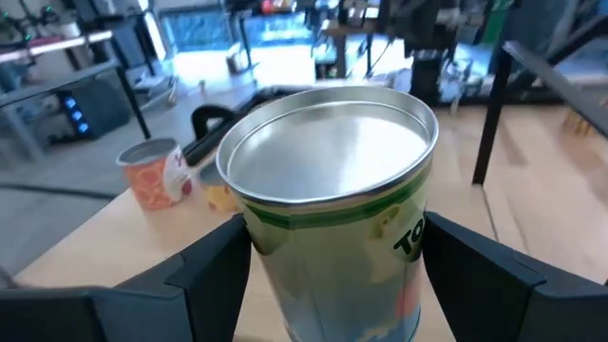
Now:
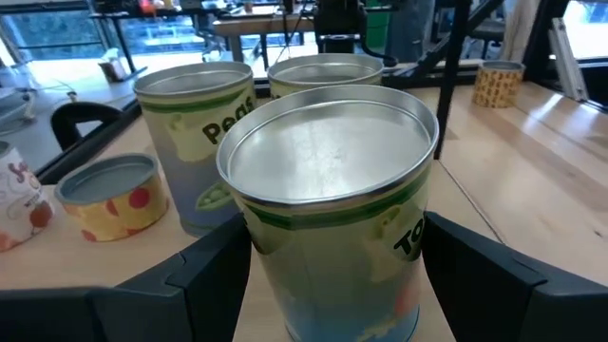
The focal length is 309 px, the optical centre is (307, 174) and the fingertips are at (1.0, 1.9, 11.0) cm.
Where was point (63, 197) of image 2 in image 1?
[200, 178]
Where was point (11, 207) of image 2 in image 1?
[174, 181]
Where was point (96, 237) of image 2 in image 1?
[216, 207]
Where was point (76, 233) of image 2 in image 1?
[205, 202]
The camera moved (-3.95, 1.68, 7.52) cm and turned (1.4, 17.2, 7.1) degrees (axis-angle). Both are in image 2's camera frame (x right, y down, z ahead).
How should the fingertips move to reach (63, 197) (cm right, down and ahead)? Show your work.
In image 1: (200, 178)
Lens distortion: small, but the shift is too small to rely on once the turn is undone
Depth by eye: about 19.7 cm
Right of the camera: about -15.8 cm
Down from the camera: about 1.4 cm
From the fingertips = (right, down, depth) - fingertips = (-15.8, 1.4, 19.7) - (1.0, 1.9, 11.0) = (-16.8, -0.5, 8.7) cm
If I closed now, would that point be between the fingertips? no
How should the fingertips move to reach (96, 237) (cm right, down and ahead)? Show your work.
In image 1: (216, 207)
Lens distortion: small, but the shift is too small to rely on once the turn is undone
Depth by eye: about 20.4 cm
Right of the camera: about -14.1 cm
Down from the camera: about 4.2 cm
From the fingertips = (right, down, depth) - fingertips = (-14.1, 4.2, 20.4) - (1.0, 1.9, 11.0) = (-15.1, 2.3, 9.4) cm
If I closed now, would that point be between the fingertips? no
